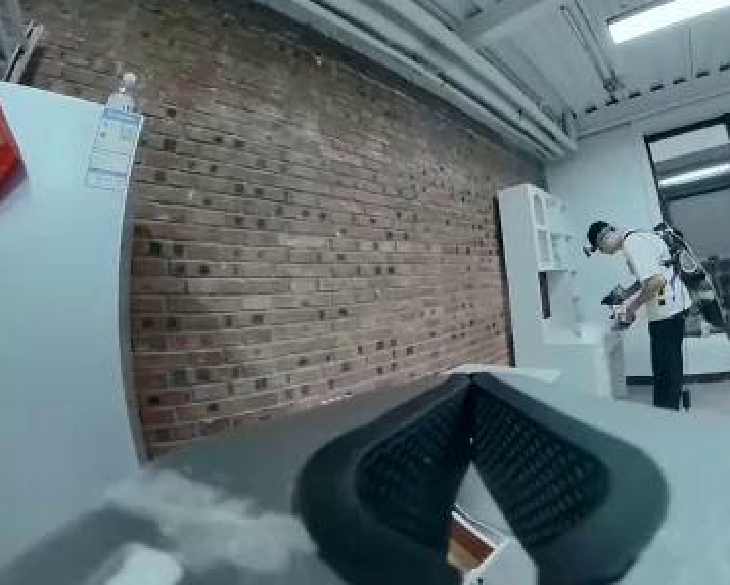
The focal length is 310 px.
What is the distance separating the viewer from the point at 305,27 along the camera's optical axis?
1.225m

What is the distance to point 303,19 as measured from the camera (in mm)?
1202

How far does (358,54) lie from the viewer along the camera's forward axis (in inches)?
55.57

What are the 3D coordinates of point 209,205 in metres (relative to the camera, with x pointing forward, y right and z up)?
(1.077, -0.562, 0.280)

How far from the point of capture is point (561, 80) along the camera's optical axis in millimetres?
1822

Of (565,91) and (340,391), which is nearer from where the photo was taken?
(340,391)

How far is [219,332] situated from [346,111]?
1.122 metres

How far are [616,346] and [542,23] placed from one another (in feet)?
8.250

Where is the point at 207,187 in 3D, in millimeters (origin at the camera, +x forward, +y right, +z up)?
(1068, -577, 344)

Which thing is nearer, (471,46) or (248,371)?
(248,371)

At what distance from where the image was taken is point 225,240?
1.115 m

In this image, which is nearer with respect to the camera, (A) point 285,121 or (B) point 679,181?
(A) point 285,121

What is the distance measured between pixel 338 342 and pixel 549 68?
2479 mm

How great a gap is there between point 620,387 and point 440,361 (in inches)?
65.71

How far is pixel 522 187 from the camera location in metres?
1.875

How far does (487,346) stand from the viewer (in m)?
1.979

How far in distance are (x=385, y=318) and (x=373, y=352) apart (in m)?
0.171

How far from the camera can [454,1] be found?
1.257 m

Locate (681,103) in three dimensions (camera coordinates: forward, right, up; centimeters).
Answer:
(145.2, 278.9, 159.5)

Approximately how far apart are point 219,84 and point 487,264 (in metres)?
1.851

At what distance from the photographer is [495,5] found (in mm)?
1185
